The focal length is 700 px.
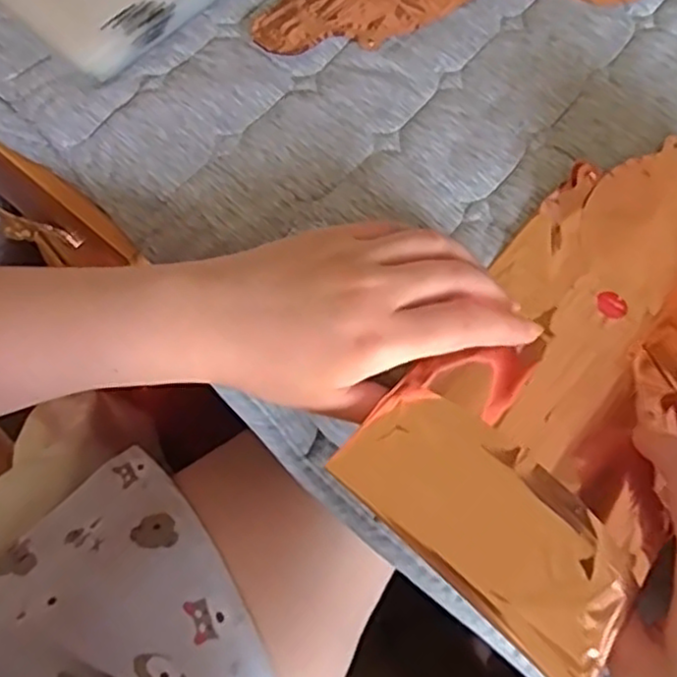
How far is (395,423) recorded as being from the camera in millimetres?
332

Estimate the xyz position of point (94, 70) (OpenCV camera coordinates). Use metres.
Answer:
(-0.149, -0.164, 0.397)

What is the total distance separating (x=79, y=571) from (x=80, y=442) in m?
0.13

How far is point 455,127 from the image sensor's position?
0.40m

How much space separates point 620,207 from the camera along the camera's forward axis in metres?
0.38

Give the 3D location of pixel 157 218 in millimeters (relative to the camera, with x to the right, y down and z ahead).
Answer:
(-105, -71, 392)

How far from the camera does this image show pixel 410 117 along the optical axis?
0.40 m

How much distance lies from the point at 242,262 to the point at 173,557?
0.822ft

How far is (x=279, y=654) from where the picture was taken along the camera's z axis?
553 millimetres

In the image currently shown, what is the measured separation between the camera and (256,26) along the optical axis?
0.42 meters

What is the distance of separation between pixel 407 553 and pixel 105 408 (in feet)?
1.13

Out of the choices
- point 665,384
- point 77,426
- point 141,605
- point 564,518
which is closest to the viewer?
point 564,518

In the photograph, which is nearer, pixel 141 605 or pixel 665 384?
pixel 665 384

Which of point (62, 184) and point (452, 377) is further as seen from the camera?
point (62, 184)

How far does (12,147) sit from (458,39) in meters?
0.29

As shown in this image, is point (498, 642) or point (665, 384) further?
point (498, 642)

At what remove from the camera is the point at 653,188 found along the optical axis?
387 mm

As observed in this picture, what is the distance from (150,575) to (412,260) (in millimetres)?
296

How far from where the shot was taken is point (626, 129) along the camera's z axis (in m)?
0.41

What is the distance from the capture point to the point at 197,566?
1.614 feet

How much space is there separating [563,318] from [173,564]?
11.94 inches

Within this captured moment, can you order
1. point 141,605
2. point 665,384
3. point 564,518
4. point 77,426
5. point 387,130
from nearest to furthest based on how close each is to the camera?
point 564,518, point 665,384, point 387,130, point 141,605, point 77,426

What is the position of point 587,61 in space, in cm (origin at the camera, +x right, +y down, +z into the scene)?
(15.7, -17.7, 42.5)
